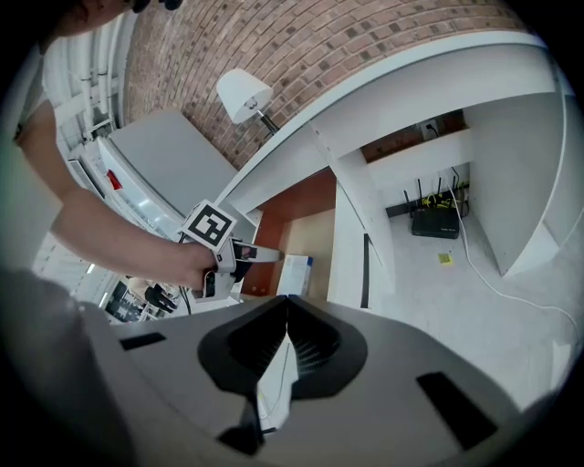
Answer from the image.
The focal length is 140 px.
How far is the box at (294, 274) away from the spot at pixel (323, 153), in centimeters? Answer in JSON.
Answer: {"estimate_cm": 29.0}
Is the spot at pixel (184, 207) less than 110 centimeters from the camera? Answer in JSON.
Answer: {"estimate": true}
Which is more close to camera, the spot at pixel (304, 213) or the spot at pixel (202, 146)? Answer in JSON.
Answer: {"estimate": "spot at pixel (304, 213)"}
